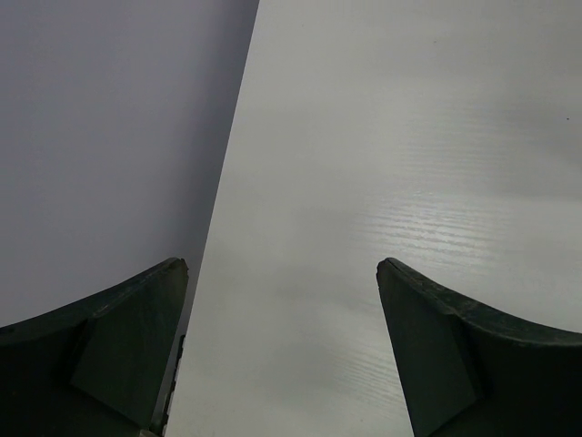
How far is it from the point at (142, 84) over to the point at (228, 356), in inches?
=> I'd say 9.7 inches.
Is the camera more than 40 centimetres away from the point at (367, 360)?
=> no
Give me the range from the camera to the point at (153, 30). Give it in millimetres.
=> I'd say 319 millimetres.
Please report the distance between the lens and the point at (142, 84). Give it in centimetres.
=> Estimated at 31.5 centimetres.
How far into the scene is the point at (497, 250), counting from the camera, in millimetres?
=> The camera is 213 millimetres from the point at (497, 250).
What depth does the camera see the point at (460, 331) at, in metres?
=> Maybe 0.077 metres.
